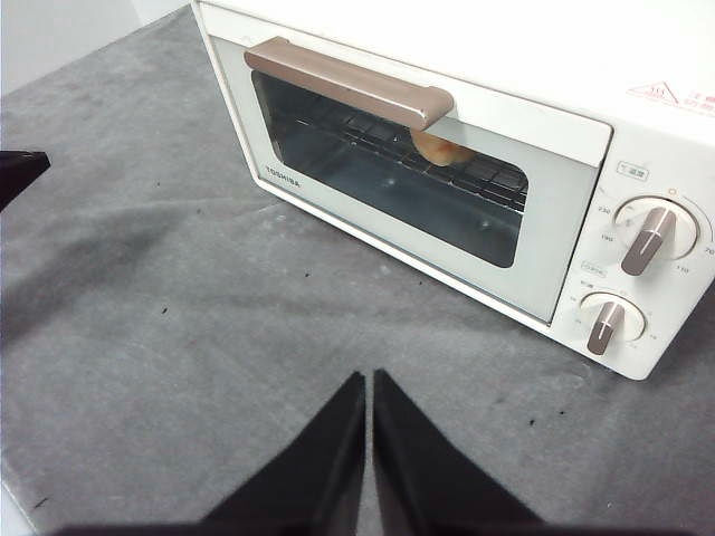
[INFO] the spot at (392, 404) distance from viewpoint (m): 0.10
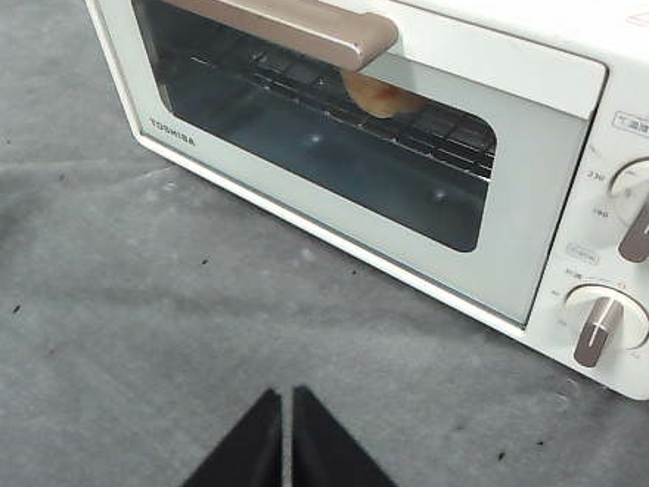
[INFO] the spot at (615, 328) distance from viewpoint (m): 0.29
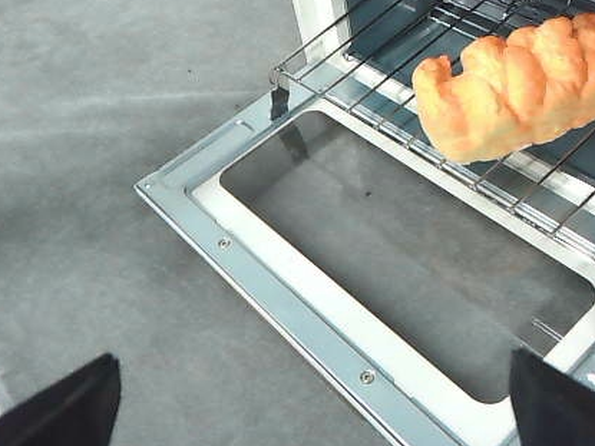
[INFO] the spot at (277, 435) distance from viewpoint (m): 0.35
